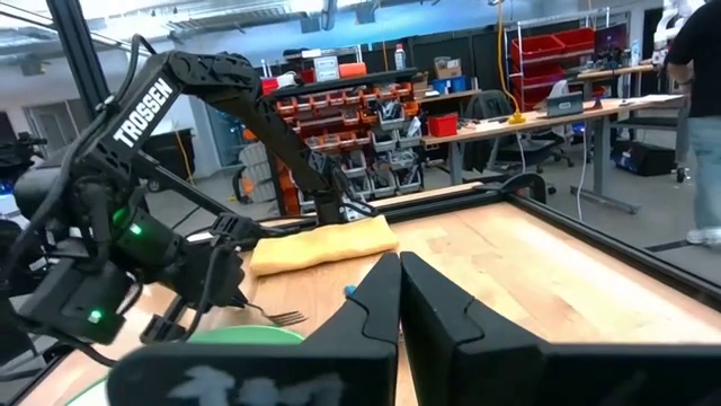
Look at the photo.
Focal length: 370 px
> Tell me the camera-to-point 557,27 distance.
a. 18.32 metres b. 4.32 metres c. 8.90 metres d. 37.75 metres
b. 4.32 metres
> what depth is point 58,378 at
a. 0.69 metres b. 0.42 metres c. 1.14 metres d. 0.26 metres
b. 0.42 metres
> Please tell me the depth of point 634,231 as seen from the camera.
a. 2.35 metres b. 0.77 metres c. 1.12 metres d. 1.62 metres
a. 2.35 metres
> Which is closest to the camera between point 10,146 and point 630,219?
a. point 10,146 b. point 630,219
b. point 630,219
